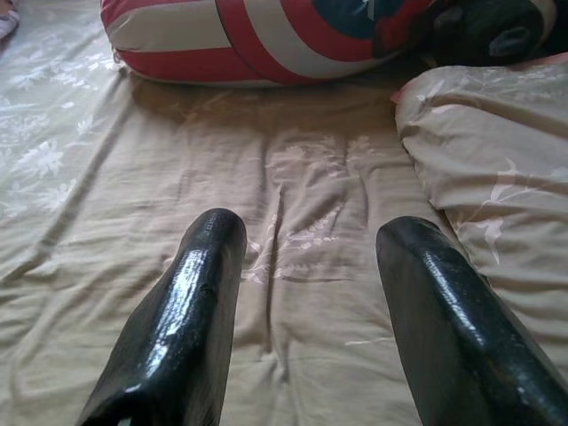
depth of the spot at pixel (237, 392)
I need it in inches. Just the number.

13.8

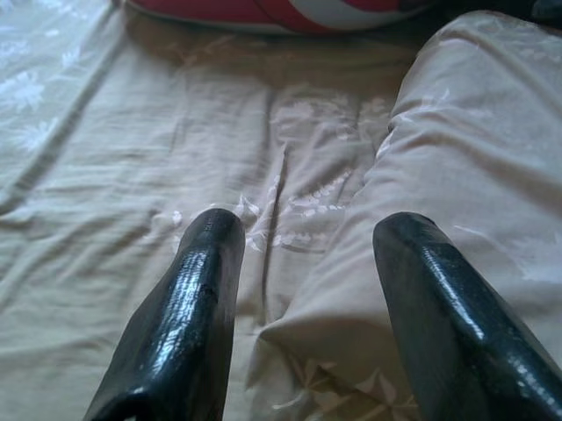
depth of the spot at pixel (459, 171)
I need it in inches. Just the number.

13.3

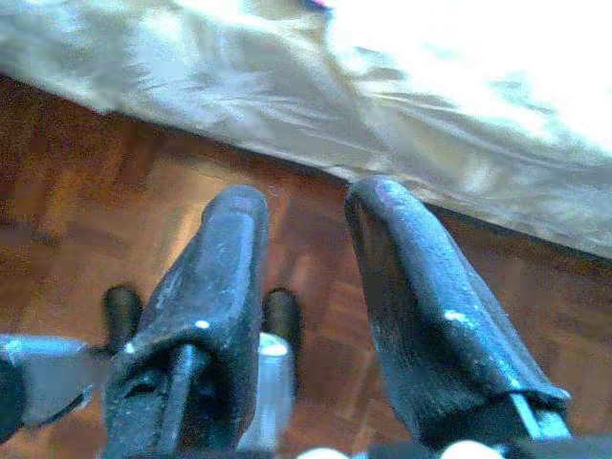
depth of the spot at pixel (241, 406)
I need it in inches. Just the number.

2.6

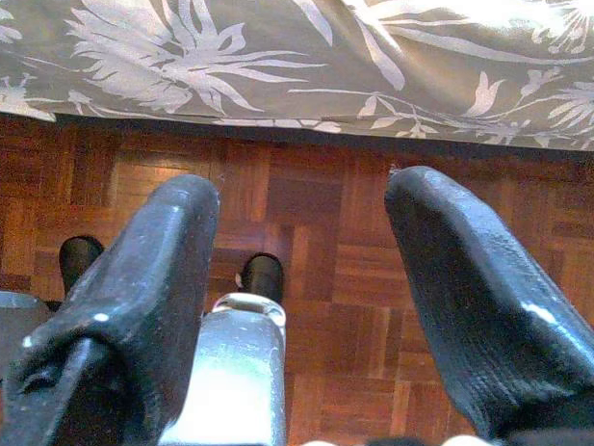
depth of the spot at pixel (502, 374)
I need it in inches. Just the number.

2.4

